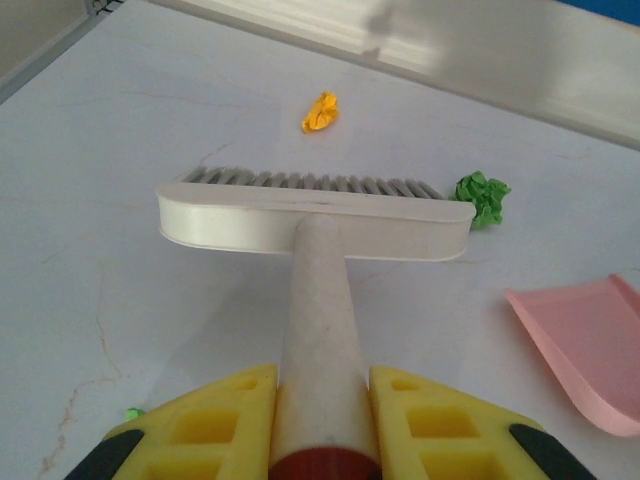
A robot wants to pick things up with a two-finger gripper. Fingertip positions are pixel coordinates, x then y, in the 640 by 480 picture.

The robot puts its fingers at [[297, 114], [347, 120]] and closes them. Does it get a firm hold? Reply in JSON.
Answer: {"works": true}

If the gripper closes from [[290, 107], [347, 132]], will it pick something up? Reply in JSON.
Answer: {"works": true}

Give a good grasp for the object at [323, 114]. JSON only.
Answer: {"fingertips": [[301, 109], [337, 128]]}

